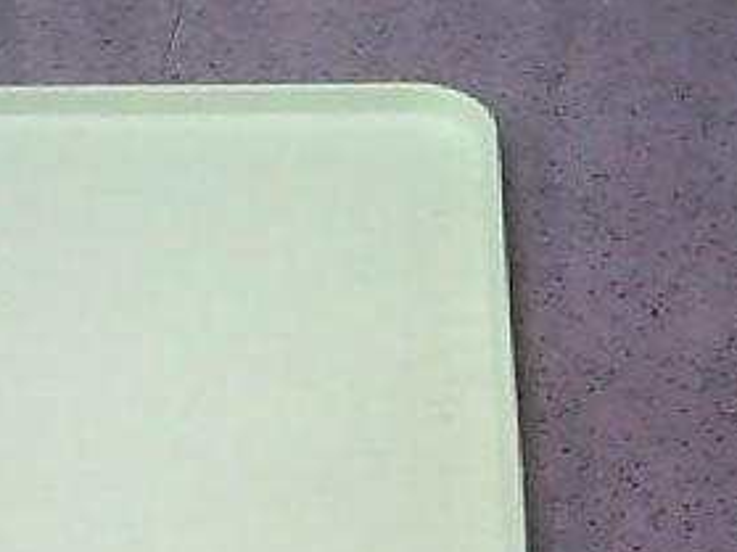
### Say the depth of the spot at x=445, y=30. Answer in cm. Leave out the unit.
56.7

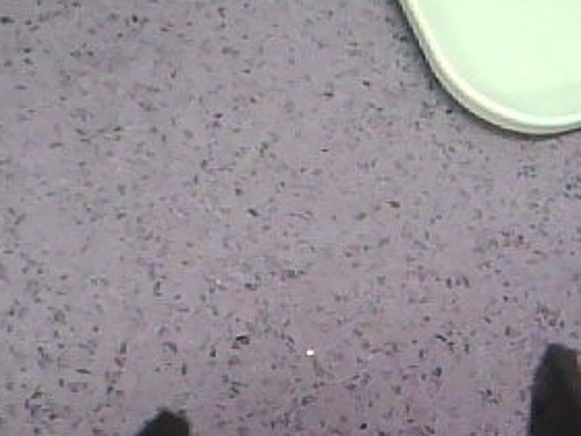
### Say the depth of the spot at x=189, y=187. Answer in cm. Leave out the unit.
28.8

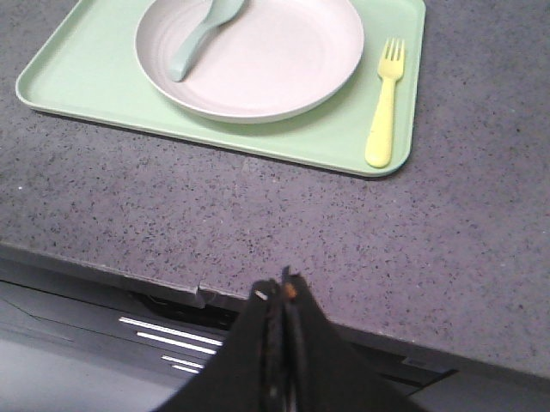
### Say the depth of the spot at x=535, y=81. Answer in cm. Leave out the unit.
42.2

